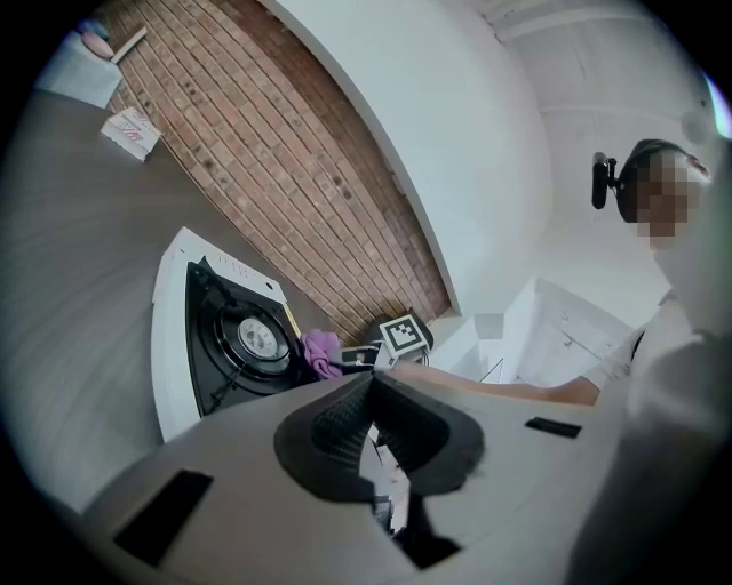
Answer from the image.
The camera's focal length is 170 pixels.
I'm wondering how far point [263, 345] is from point [374, 351]. (in centimetres) -> 17.9 cm
Can you tell how far point [374, 351] is from the camera, in centimetres? -> 29.0 cm
What depth would a depth sensor at the camera report for point [263, 345], in centimetres? -> 22.9 cm
For my depth test, please say which of point [213, 337] and point [351, 417] is the farther object. -> point [213, 337]
